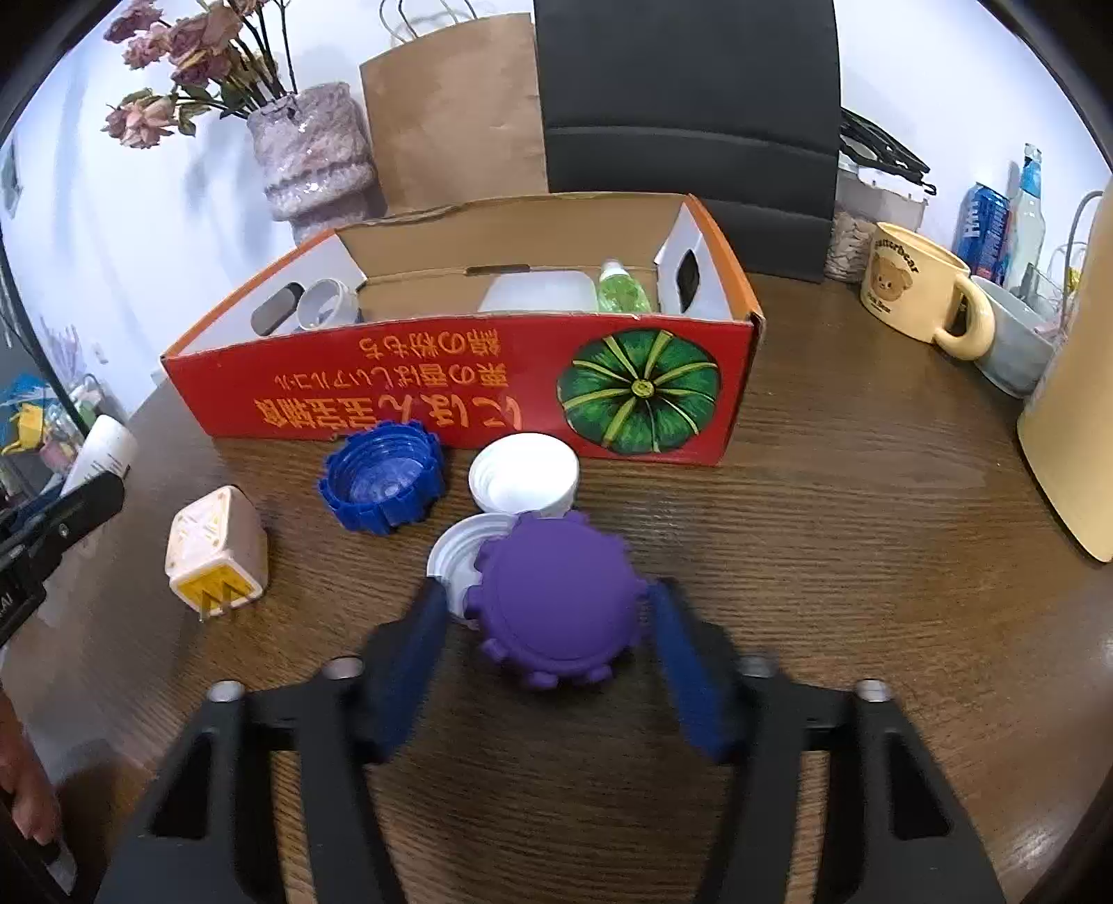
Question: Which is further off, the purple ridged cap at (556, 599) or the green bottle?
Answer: The green bottle.

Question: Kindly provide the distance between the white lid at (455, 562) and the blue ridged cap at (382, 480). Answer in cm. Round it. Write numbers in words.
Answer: Six centimetres.

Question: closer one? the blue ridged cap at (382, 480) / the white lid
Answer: The white lid.

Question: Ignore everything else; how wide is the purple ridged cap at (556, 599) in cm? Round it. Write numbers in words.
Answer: Five centimetres.

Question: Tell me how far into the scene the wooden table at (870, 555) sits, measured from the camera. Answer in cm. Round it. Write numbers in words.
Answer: Thirteen centimetres.

